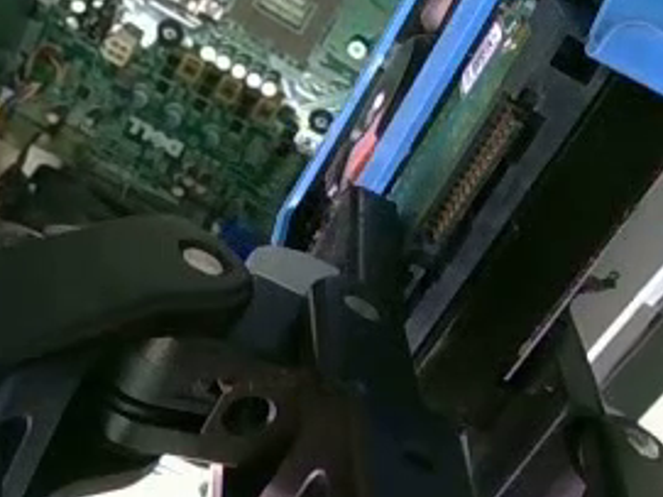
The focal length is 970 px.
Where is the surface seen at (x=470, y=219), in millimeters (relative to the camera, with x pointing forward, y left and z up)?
(136, -20, 4)

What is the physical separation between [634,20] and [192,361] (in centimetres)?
6.7

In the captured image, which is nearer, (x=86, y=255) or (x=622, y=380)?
(x=86, y=255)

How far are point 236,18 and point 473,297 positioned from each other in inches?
12.24

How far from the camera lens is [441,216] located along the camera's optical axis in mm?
140

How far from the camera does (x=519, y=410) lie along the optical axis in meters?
0.133

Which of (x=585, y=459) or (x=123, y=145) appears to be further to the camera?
(x=123, y=145)

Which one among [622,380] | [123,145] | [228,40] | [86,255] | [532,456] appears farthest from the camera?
[123,145]

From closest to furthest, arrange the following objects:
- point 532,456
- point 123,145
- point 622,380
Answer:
point 532,456 → point 622,380 → point 123,145

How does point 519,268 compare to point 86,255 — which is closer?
point 86,255

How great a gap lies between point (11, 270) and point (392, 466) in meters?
0.041

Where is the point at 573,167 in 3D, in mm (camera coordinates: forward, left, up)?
(129, -32, 11)

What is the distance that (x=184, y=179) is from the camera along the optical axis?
450 mm

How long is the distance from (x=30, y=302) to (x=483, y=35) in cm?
8.1

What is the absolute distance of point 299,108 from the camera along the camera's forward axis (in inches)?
17.30

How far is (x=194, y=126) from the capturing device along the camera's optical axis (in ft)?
1.467

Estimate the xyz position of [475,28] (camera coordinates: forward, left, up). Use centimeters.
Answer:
(14.6, -2.1, 3.2)

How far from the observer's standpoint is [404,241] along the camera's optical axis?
0.465 ft

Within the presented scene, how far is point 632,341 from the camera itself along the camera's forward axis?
30.0 centimetres

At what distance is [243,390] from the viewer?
0.108 meters

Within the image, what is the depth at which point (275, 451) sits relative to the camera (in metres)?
0.111
